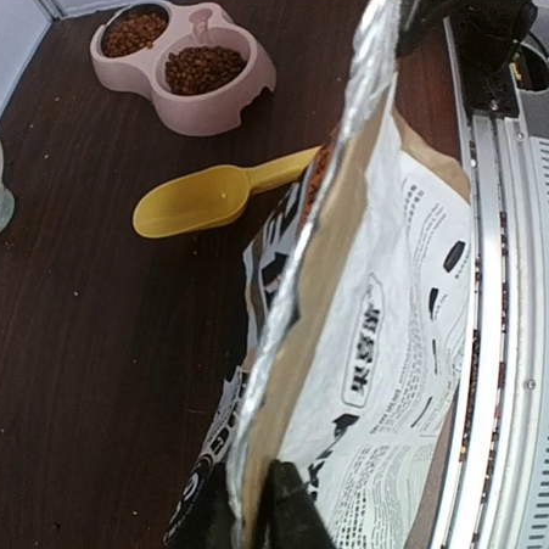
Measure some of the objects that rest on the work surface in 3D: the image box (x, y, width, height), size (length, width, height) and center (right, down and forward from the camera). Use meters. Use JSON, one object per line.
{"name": "yellow plastic scoop", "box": [133, 147, 186, 92], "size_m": [0.189, 0.061, 0.050], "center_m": [-0.044, -0.076, 0.406]}

